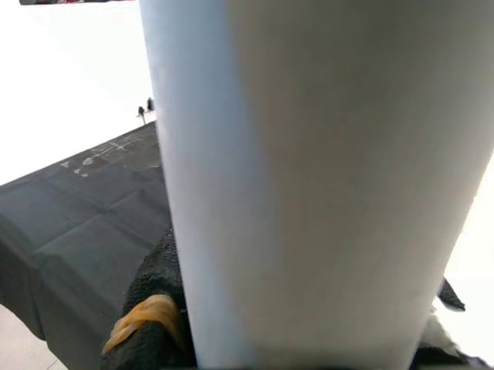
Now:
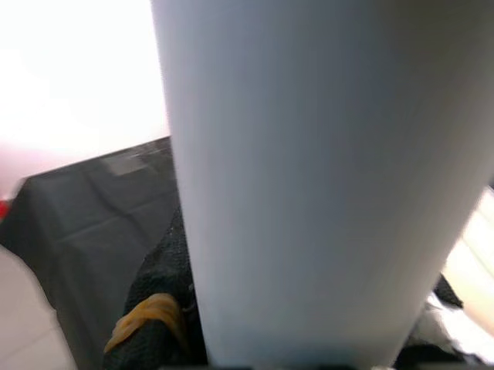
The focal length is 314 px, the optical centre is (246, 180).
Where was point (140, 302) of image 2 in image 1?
on the gripper
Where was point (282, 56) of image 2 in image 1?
out of view
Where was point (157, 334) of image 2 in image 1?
on the gripper
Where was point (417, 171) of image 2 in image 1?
out of view
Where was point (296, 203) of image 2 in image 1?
out of view
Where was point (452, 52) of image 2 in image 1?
out of view
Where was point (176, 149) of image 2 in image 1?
moved
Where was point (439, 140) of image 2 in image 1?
out of view
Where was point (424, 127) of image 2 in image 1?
out of view
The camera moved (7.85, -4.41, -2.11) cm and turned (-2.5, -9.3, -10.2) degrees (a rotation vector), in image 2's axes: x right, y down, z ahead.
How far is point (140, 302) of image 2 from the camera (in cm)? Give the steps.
Match in image 1: it moves with the camera, so can't triangulate
Estimated depth ≈ 7.0 cm
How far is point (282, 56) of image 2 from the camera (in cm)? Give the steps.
Match in image 1: out of view, so can't triangulate
Estimated depth ≈ 3.7 cm
